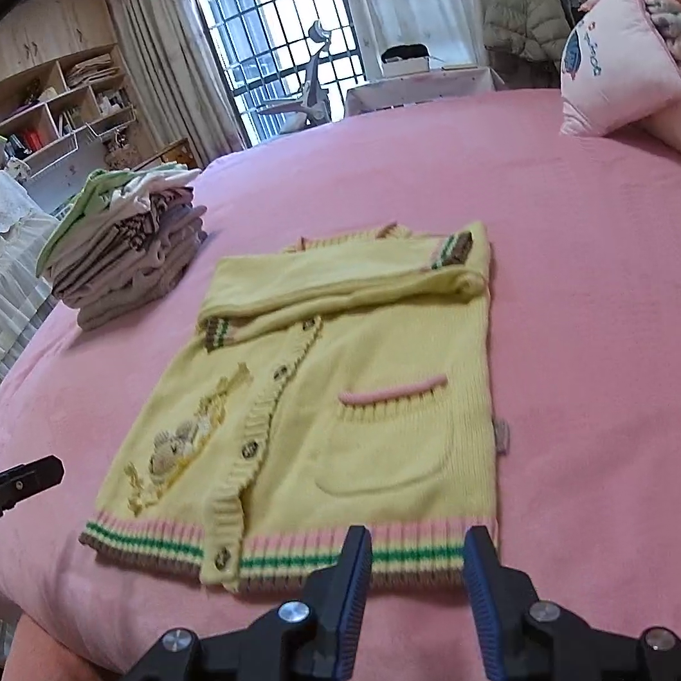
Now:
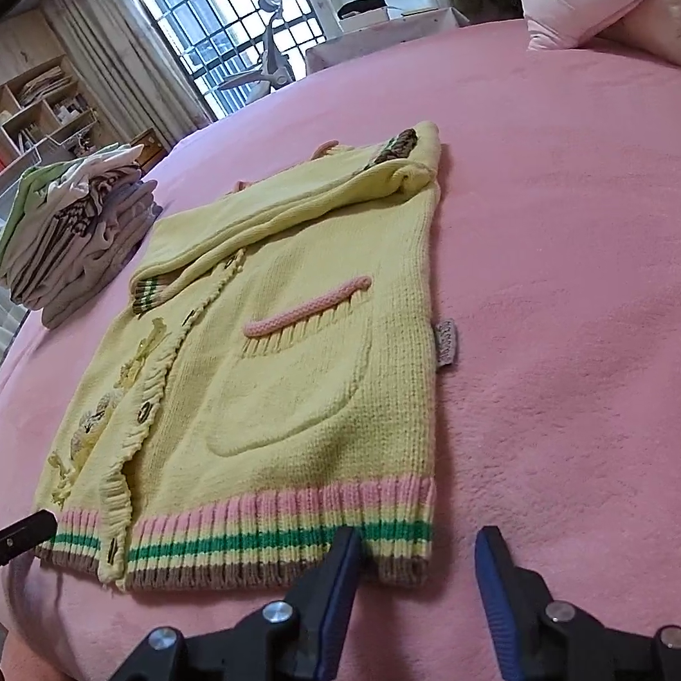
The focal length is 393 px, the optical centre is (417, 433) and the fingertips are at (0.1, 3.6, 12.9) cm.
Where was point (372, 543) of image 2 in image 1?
[457, 561]
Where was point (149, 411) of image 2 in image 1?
[256, 449]
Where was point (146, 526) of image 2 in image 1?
[259, 541]
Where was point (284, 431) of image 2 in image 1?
[392, 484]
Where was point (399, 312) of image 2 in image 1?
[472, 410]
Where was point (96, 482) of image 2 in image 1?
[198, 500]
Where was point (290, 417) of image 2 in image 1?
[396, 474]
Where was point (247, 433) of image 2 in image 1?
[358, 481]
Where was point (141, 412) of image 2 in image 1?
[245, 448]
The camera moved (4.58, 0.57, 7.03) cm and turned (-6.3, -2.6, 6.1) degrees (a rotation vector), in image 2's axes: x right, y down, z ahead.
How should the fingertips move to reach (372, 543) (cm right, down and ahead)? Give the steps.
In image 1: (457, 561)
Lens distortion: small
Corrected for the turn = (457, 561) rotated by (6.3, 2.6, -6.1) degrees = (485, 510)
Parallax in x = 485 - 372 = 113 px
Pixels from centre = 485 - 417 = 68 px
Depth = (focal length * move right - pixels from centre * move ahead) / parallax = (393 * 4.58 - 68 * 7.03) / 113 = (1799.94 - 478.04) / 113 = 1321.9 / 113 = 11.7 cm
Right of the camera = (x - centre x) * depth / focal length = (372 - 417) * 11.7 / 393 = -1.3 cm
Down from the camera = (y - centre y) * depth / focal length = (543 - 433) * 11.7 / 393 = 3.3 cm
From the fingertips = (right, down, depth) - fingertips = (-1.3, 3.3, 11.7) - (0.1, 3.6, 12.9) = (-1.4, -0.3, -1.2) cm
Between the fingers? yes
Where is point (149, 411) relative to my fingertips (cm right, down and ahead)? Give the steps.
In image 1: (256, 449)
Lens distortion: too large to triangulate
Depth ~ 16.5 cm
Right of the camera ~ -13.5 cm
Down from the camera ~ -1.1 cm
From the fingertips = (right, down, depth) - fingertips = (-13.5, -1.1, 16.5) - (0.1, 3.6, 12.9) = (-13.6, -4.7, 3.6) cm
Between the fingers? no
